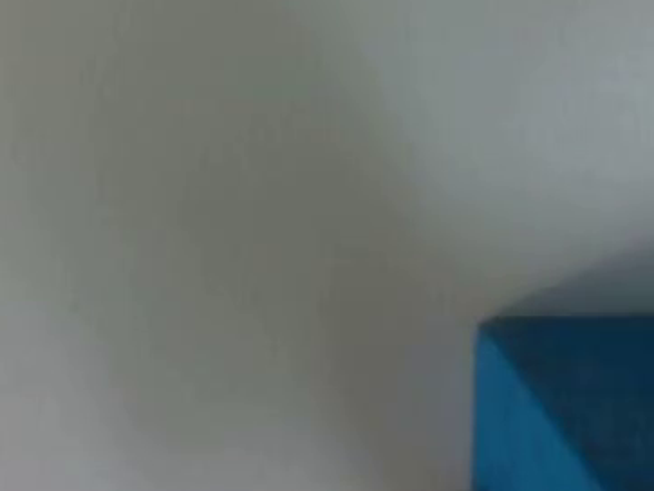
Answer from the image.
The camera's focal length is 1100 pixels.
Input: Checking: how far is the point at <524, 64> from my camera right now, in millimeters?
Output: 117
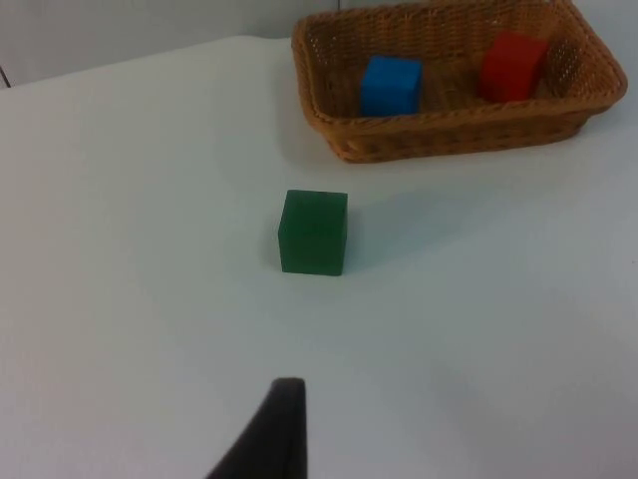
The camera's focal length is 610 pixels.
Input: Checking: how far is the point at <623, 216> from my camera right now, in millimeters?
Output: 534
